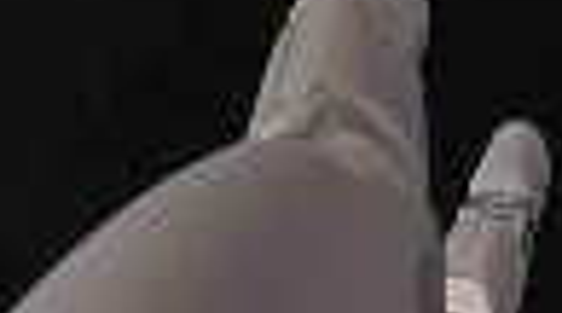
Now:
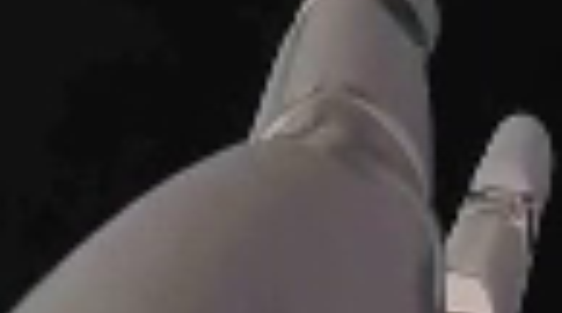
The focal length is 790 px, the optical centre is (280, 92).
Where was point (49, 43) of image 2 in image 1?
[84, 37]
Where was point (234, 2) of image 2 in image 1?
out of view
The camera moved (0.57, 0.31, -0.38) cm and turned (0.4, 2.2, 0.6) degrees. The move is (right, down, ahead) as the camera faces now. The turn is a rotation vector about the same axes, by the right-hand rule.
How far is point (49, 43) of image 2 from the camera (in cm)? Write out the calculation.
Match in image 1: (84, 37)
Lens distortion: too large to triangulate
Depth by eye: about 72.8 cm
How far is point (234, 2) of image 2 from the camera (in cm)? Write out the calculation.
Match in image 1: out of view, so can't triangulate
Depth by eye: about 66.7 cm
